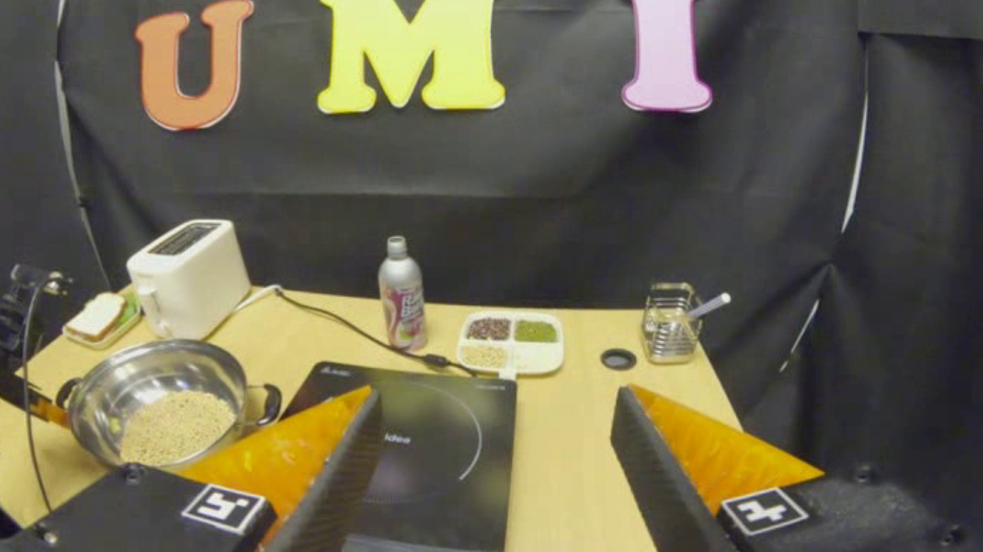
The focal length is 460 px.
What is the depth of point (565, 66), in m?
0.733
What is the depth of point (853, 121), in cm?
64.4
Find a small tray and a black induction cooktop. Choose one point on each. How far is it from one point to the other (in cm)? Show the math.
Small tray: pixel (501, 354), depth ≈ 63.6 cm
Black induction cooktop: pixel (425, 542), depth ≈ 29.4 cm
Gap in the image plane ≈ 11.6 cm
Depth gap = 63.6 - 29.4 = 34.2 cm
Total distance = sqrt(gap in the image plane^2 + depth gap^2) = sqrt(11.6^2 + 34.2^2) = 36.1 cm
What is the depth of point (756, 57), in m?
0.661
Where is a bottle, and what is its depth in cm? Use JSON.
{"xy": [400, 276], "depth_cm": 62.1}
